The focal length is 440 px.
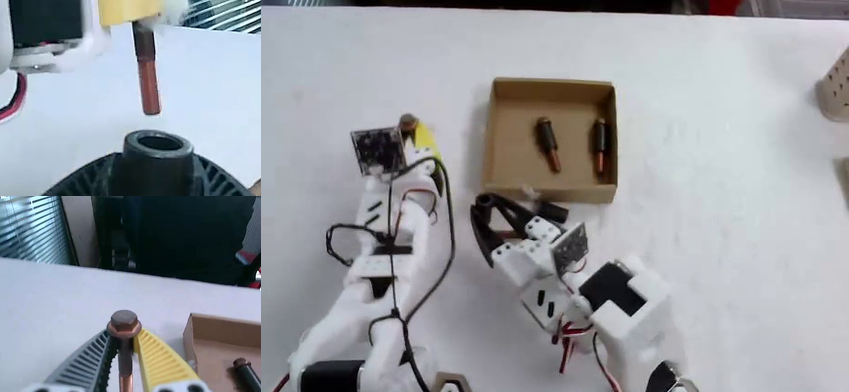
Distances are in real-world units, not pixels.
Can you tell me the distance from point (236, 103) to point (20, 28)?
0.802ft

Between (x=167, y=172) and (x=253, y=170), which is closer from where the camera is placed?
(x=167, y=172)

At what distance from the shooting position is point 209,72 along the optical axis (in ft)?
1.331

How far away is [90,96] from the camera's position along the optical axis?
40.1 centimetres

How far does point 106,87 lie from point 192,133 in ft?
0.427

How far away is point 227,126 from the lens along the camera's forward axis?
0.306 metres

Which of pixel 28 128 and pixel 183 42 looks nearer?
pixel 28 128

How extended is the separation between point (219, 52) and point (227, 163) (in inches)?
8.18

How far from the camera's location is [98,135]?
1.080ft

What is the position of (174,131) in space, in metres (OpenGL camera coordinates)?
(0.031, -0.024, -0.313)

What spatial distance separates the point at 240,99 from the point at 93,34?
0.757ft

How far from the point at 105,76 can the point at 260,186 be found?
0.935 feet

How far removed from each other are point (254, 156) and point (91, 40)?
0.551 feet

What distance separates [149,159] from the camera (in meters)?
0.111

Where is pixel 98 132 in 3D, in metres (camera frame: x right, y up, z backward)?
(-0.024, -0.026, -0.333)

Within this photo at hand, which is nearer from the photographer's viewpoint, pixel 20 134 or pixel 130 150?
pixel 130 150

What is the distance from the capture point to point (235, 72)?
0.396 metres

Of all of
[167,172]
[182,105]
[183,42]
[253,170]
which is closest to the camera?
[167,172]

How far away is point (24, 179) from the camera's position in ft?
0.961

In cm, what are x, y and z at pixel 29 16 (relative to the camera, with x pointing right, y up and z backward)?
(-2.7, 2.2, -12.2)

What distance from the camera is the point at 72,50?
13.0 centimetres

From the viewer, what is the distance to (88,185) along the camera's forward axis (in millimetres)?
111

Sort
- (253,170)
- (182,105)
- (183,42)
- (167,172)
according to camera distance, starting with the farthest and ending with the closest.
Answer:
(183,42) > (182,105) > (253,170) > (167,172)
